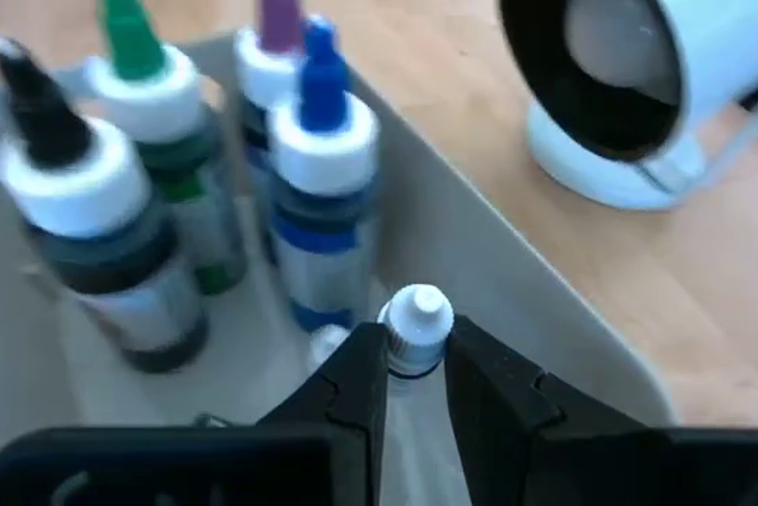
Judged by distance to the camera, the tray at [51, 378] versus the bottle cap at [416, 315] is farther.
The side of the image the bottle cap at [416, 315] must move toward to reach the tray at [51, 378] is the left.
